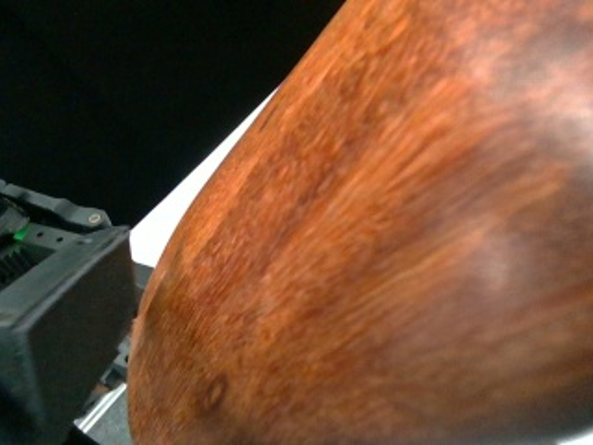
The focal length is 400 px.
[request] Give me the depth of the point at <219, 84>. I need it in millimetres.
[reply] 1181 mm.
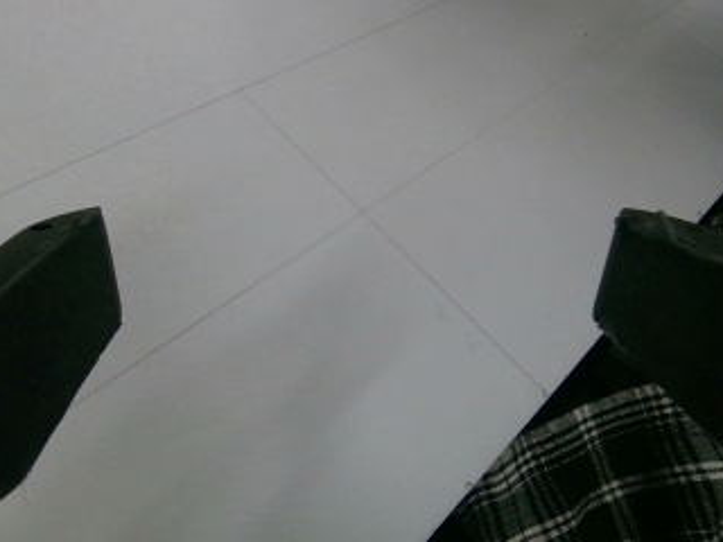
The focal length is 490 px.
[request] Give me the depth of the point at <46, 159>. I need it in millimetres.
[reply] 198 mm.
